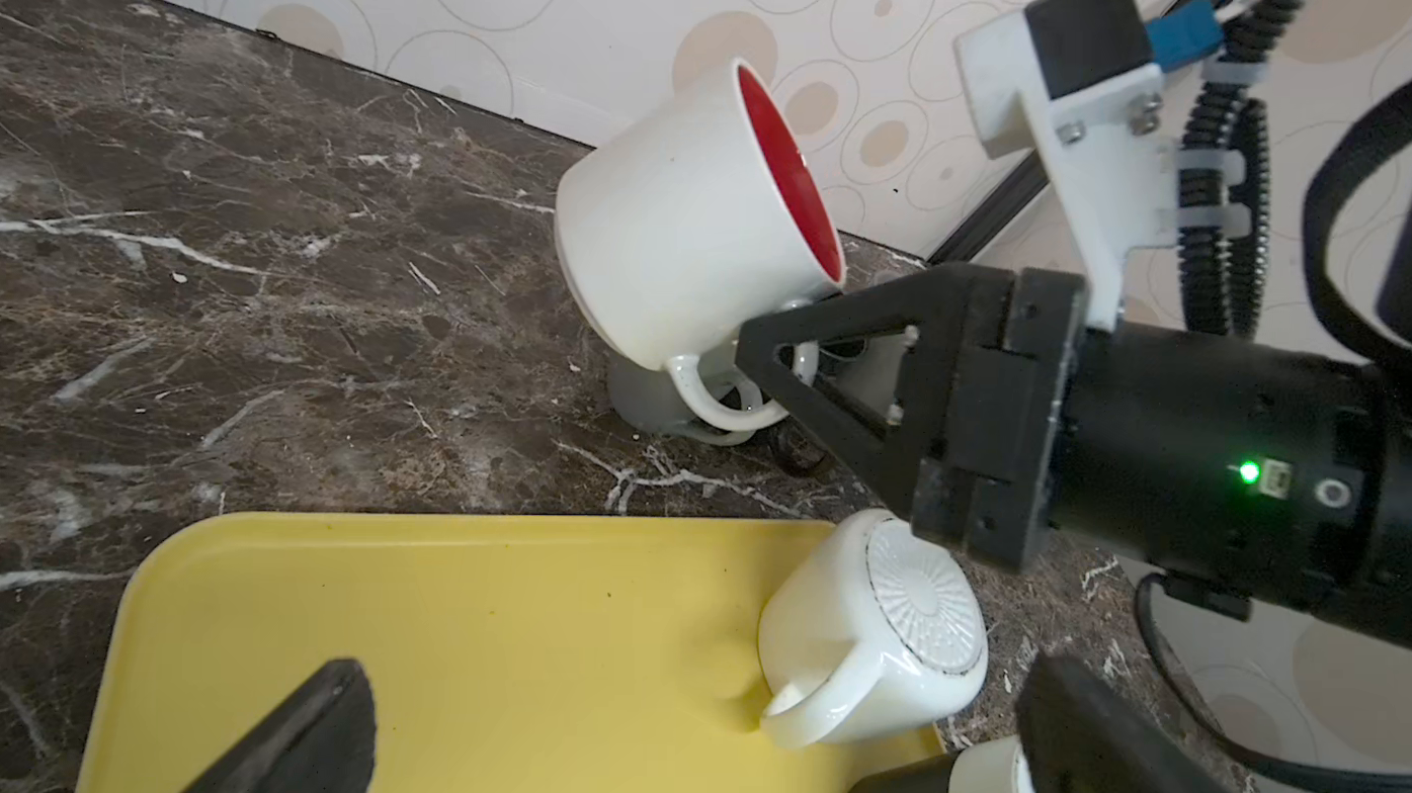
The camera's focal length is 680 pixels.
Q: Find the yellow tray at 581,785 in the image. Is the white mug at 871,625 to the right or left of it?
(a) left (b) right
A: b
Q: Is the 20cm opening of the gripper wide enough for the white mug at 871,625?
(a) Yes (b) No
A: a
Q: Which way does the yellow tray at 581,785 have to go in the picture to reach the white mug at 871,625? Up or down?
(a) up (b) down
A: a
